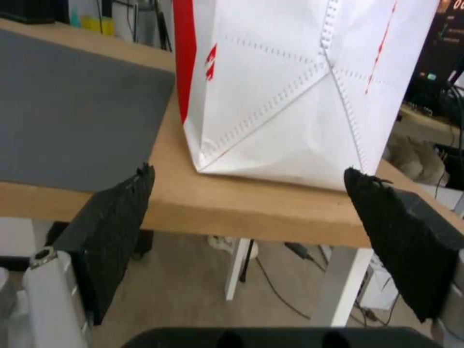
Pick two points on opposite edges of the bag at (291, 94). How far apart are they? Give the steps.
Physical size ~ 21.6 cm
Opposite edges: (178, 94), (403, 94)
Size in pixels = 403 - 178 = 225 px
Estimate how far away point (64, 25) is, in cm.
61.6
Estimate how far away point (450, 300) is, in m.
0.074
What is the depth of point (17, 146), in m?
0.198
